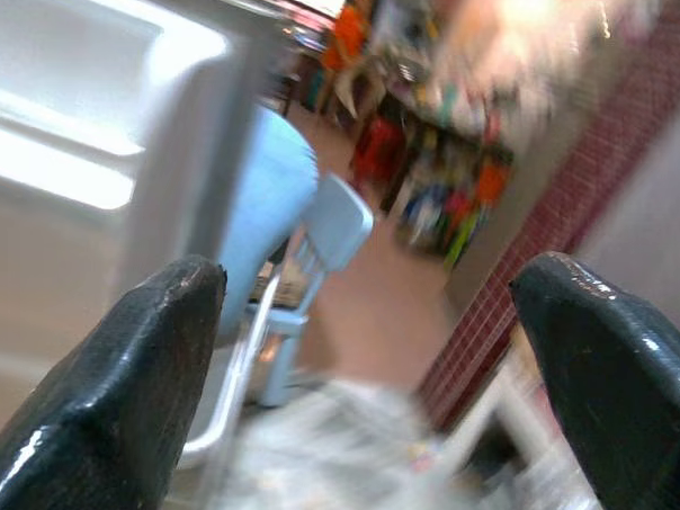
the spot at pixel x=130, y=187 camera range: 330 mm
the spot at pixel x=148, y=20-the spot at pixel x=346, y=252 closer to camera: The spot at pixel x=148, y=20
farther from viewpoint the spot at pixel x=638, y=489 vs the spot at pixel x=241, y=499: The spot at pixel x=241, y=499
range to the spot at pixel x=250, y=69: 336 mm
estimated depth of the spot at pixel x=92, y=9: 321 mm
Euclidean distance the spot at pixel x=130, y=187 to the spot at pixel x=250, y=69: 124 mm
